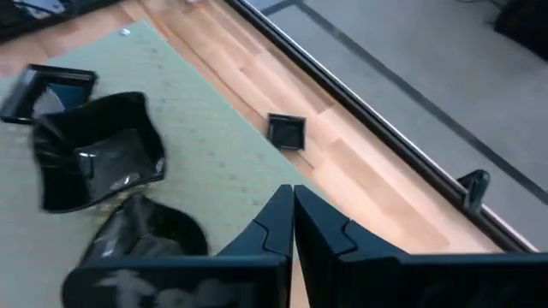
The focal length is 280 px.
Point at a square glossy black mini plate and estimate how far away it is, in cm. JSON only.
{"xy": [286, 125], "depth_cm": 45.4}
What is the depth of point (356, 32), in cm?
190.0
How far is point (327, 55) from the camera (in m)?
1.757
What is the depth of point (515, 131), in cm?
158.7
